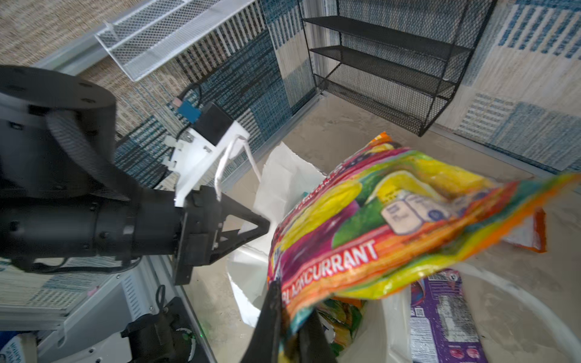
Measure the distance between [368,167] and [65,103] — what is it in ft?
0.545

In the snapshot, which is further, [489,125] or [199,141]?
[489,125]

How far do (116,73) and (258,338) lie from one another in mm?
513

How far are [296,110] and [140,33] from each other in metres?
0.510

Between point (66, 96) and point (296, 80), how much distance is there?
25.77 inches

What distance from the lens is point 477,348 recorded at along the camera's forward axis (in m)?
0.309

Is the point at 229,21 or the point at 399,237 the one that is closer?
the point at 399,237

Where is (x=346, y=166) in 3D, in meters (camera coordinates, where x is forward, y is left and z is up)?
(0.106, -0.031, 0.006)

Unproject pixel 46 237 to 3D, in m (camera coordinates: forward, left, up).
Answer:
(0.136, 0.161, -0.037)

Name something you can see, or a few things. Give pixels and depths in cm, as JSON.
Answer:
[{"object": "multicolour fruit packet", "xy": [377, 226], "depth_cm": 6.8}]

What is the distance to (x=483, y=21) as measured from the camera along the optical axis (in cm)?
33.8

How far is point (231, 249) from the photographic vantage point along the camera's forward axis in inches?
8.78

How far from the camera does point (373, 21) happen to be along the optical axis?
508mm

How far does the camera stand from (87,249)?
0.149 meters

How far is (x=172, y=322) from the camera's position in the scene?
0.453 metres

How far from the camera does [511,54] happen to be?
373 millimetres

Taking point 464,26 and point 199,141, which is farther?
point 464,26

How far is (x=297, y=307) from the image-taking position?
0.071 meters
